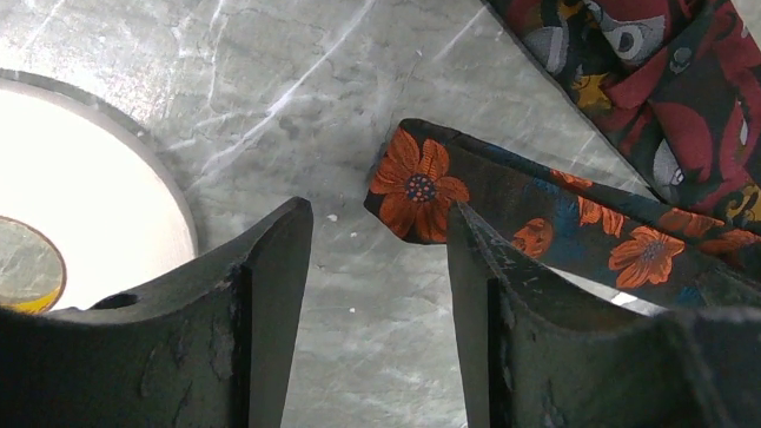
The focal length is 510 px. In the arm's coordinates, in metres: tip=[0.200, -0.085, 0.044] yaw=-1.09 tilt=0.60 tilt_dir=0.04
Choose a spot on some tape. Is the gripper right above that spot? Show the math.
Tape: at (15, 156)
Spot straight below the gripper: (352, 161)
Gap right in the picture: about -0.101 m
Gap up in the picture: about 0.013 m
Picture right, in the arm's axes = (cos(yaw), sin(yaw)) = (cos(-1.09), sin(-1.09)) = (0.462, -0.887)
Picture up, in the arm's axes = (-sin(yaw), cos(yaw)) = (0.887, 0.462)
Move = gap right * picture right + gap up * picture up = -0.101 * (0.462, -0.887) + 0.013 * (0.887, 0.462) = (-0.035, 0.096) m
Target = tip + move = (0.200, -0.085) + (-0.035, 0.096) = (0.165, 0.011) m
Length of the move = sqrt((-0.035)^2 + 0.096^2) = 0.102 m
Lined up (within 0.02 m)? 0.102 >= 0.02, so no
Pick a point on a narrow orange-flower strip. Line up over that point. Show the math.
Narrow orange-flower strip: at (415, 183)
Spot straight below the gripper: (352, 161)
Gap right in the picture: about 0.016 m
Gap up in the picture: about 0.001 m
Picture right, in the arm's axes = (cos(yaw), sin(yaw)) = (cos(-1.09), sin(-1.09)) = (0.462, -0.887)
Picture up, in the arm's axes = (-sin(yaw), cos(yaw)) = (0.887, 0.462)
Move = gap right * picture right + gap up * picture up = 0.016 * (0.462, -0.887) + 0.001 * (0.887, 0.462) = (0.008, -0.014) m
Target = tip + move = (0.200, -0.085) + (0.008, -0.014) = (0.208, -0.099) m
Length of the move = sqrt(0.008^2 + (-0.014)^2) = 0.016 m
Already lined up (within 0.02 m)? 0.016 < 0.02, so yes
